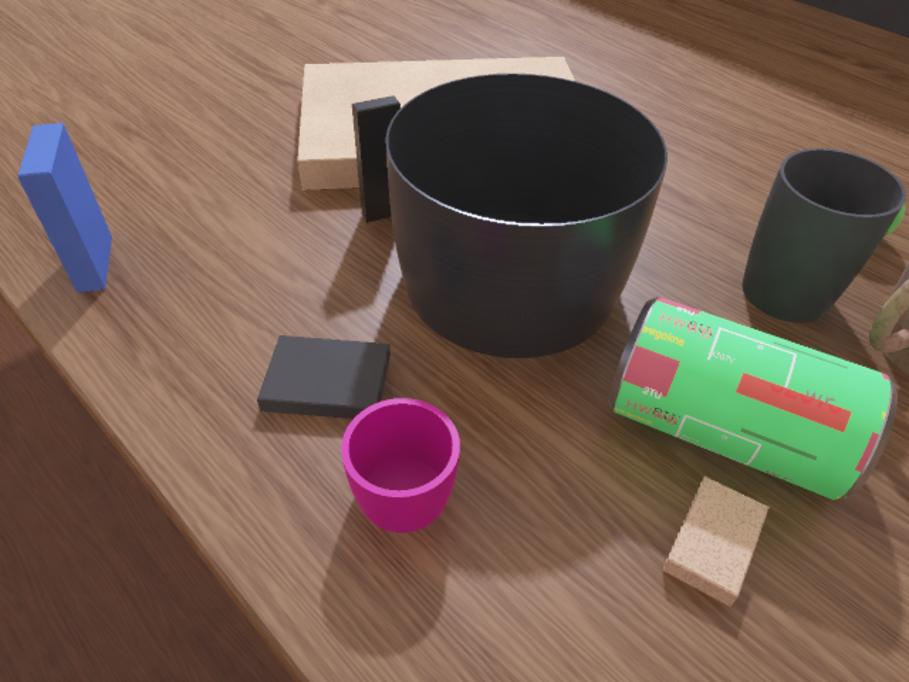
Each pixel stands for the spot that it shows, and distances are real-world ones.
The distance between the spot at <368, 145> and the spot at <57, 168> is 7.2 inches.
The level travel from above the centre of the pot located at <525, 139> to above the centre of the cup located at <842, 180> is 7.1 inches.
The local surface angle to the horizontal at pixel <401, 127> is 89°.
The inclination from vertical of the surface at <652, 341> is 62°.
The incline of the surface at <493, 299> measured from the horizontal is 86°.
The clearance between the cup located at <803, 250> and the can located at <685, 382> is 2.7 inches.
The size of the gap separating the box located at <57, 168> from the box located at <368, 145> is 6.8 inches.
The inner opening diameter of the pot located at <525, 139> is 6.0 inches.
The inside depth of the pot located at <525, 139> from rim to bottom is 4.0 inches.
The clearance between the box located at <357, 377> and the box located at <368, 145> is 4.9 inches.
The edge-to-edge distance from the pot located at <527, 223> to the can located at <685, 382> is 0.8 inches.
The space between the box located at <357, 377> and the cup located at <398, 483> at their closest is 0.9 inches.
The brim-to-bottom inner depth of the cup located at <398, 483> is 1.6 inches.
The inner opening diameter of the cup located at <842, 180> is 2.5 inches.
